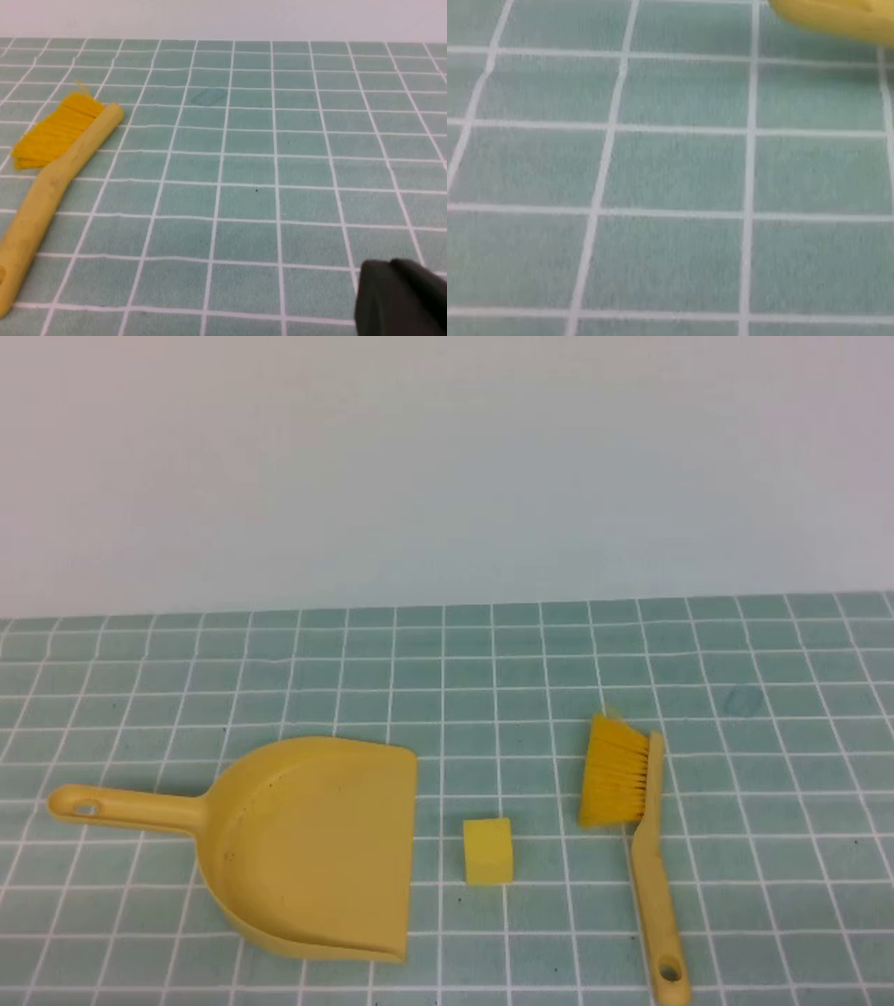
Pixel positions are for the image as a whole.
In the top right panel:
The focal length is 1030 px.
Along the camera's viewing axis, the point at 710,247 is 344 mm out.
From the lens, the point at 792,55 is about 420 mm away.
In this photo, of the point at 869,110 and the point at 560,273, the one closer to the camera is the point at 560,273.
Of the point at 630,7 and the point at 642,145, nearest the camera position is the point at 642,145.
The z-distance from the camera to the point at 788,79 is 409 mm.
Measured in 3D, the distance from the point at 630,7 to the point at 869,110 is 120 mm.
